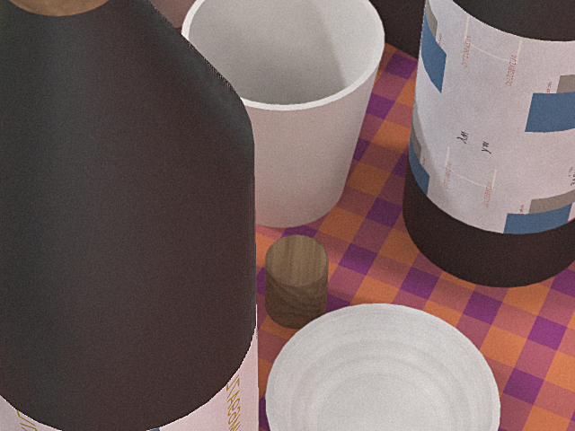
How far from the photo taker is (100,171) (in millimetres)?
339

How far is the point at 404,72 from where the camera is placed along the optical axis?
2.356 ft

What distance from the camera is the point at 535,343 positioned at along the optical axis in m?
0.617

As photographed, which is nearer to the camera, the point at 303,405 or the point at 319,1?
the point at 303,405

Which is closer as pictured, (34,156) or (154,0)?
(34,156)

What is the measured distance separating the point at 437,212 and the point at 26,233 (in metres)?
0.299

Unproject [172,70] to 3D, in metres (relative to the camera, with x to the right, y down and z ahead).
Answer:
(-0.028, -0.036, 0.346)

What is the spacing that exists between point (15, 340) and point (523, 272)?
1.000 ft

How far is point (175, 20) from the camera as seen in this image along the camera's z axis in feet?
2.398

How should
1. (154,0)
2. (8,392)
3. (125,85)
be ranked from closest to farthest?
(125,85), (8,392), (154,0)

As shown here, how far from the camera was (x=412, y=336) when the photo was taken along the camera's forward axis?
60.0cm

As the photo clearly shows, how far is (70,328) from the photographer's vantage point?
0.367 meters

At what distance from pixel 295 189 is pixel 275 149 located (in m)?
0.034

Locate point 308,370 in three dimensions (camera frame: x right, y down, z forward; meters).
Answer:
(0.009, 0.065, 0.593)

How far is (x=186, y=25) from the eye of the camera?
0.603 meters

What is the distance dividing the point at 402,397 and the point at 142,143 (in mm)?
283

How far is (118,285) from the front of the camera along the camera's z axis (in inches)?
13.92
